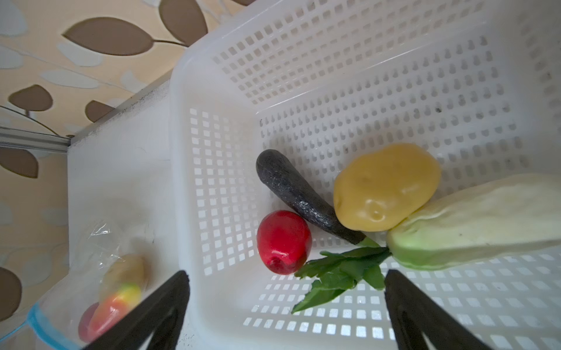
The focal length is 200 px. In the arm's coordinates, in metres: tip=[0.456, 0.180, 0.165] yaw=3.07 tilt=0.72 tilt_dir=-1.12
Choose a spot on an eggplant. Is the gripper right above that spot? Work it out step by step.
Eggplant: at (279, 175)
Where the gripper would land: (332, 237)
Gap right in the picture ≈ -0.054 m
Gap up in the picture ≈ 0.061 m
Picture right, in the arm's axes = (cos(yaw), sin(yaw)) = (cos(3.07), sin(3.07)) = (-0.997, 0.072)
Picture up, in the arm's axes = (-sin(yaw), cos(yaw)) = (-0.072, -0.997)
Move = gap right * picture right + gap up * picture up = -0.054 * (-0.997, 0.072) + 0.061 * (-0.072, -0.997) = (0.049, -0.065) m
New position = tip + move = (0.456, 0.180) + (0.049, -0.065) = (0.505, 0.115) m
Length of the move = sqrt(0.049^2 + (-0.065)^2) = 0.081 m
Lined up (within 0.02 m)? 0.081 >= 0.02, so no
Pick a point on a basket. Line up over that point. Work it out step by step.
Basket: at (322, 80)
Where the gripper would land: (332, 237)
Gap right in the picture ≈ -0.008 m
Gap up in the picture ≈ 0.171 m
Picture right, in the arm's axes = (cos(yaw), sin(yaw)) = (cos(3.07), sin(3.07)) = (-0.997, 0.072)
Picture up, in the arm's axes = (-sin(yaw), cos(yaw)) = (-0.072, -0.997)
Move = gap right * picture right + gap up * picture up = -0.008 * (-0.997, 0.072) + 0.171 * (-0.072, -0.997) = (-0.004, -0.171) m
New position = tip + move = (0.456, 0.180) + (-0.004, -0.171) = (0.452, 0.009) m
Length of the move = sqrt((-0.004)^2 + (-0.171)^2) = 0.171 m
Lined up to begin with (within 0.02 m)? 0.171 >= 0.02, so no
